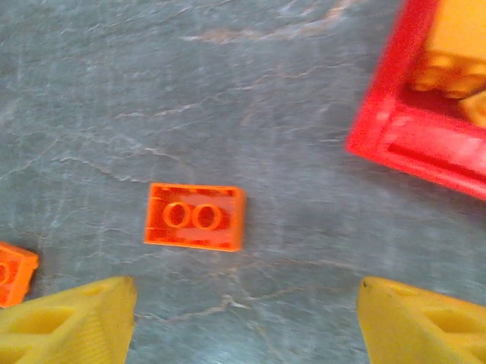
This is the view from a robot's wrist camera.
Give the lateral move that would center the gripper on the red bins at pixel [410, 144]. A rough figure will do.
7 cm right.
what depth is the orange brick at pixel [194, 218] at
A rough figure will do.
15 cm.
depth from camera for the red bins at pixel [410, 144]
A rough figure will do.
12 cm.
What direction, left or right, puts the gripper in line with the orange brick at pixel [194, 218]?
Left.
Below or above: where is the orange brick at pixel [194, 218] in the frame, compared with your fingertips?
Above.
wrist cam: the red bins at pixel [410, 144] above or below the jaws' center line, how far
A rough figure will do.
3 cm up.
